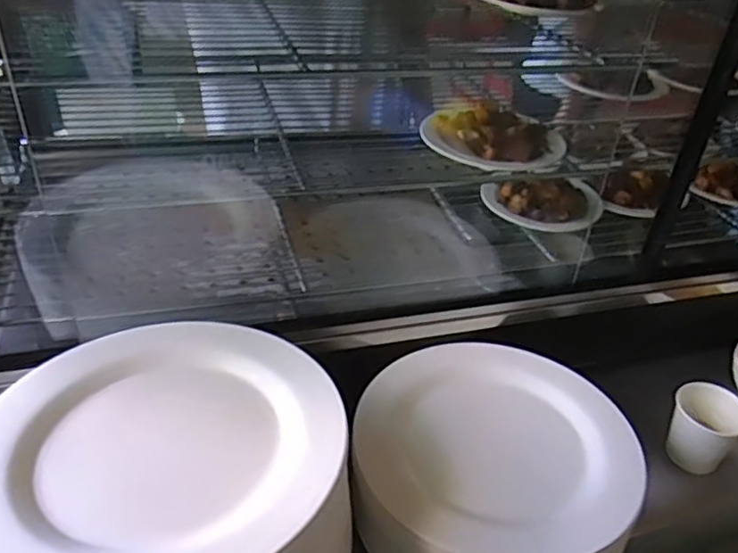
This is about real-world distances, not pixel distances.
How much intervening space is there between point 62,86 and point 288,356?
0.64 m

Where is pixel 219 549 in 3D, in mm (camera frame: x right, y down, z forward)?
(-88, 163, 382)

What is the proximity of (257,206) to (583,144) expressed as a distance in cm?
45.3

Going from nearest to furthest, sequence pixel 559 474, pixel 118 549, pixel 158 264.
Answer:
pixel 118 549
pixel 559 474
pixel 158 264

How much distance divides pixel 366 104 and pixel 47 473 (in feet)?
2.85

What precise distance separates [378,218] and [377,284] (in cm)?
13.7

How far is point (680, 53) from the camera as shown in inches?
33.39

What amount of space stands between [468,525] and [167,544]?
0.743ft

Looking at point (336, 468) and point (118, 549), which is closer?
point (118, 549)

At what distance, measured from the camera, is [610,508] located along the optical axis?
49.9 centimetres

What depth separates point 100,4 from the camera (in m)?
0.90

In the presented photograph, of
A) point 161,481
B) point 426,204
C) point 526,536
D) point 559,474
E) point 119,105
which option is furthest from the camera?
point 119,105

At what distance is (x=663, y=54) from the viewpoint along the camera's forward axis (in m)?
0.88

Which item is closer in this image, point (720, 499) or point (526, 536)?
point (526, 536)

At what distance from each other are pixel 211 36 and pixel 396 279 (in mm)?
569

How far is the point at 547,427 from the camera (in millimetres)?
578

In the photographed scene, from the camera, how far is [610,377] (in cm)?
78.9

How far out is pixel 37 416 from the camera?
44.7 cm

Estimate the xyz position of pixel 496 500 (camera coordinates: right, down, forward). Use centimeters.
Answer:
(10.5, 18.4, 51.6)

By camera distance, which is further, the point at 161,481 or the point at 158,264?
the point at 158,264

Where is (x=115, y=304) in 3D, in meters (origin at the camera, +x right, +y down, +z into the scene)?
(-0.249, 0.028, 0.638)

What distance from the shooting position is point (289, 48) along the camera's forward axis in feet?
3.49

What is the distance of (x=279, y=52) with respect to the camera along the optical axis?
3.502 feet
